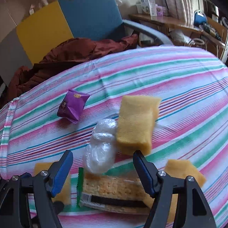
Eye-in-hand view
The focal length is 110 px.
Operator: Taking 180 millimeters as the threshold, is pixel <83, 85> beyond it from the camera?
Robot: Yes.
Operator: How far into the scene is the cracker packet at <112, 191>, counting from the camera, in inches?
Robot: 4.1
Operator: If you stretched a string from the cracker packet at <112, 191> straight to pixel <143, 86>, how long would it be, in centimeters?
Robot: 18.8
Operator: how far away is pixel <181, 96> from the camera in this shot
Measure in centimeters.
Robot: 18.4
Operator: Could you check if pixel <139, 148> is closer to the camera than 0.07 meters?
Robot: No.
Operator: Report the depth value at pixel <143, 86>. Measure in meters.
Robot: 0.207
